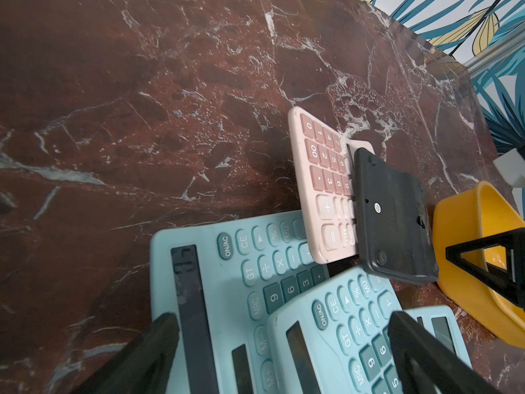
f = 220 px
Operator: In the camera's frame, what displacement brings the pink calculator located at (319, 184) to where the black calculator located at (390, 214) is? Give left/right, up/down and forward/back.
A. right: 79 millimeters / up: 26 millimeters / forward: 49 millimeters
B. left: 79 millimeters / up: 26 millimeters / forward: 49 millimeters
C. right: 79 millimeters / down: 26 millimeters / forward: 49 millimeters
D. left: 79 millimeters / down: 26 millimeters / forward: 49 millimeters
Robot: C. right: 79 millimeters / down: 26 millimeters / forward: 49 millimeters
Operator: is the tilted yellow storage box located at (459, 225) left or right of the pink calculator located at (319, 184) in this picture?
A. left
B. right
Robot: B. right
Operator: Along the gripper's pointing axis, does a displacement of 400 millimeters leave the fingertips short of the plane level with the tilted yellow storage box located at (459, 225)?
A. No
B. Yes
Robot: A. No
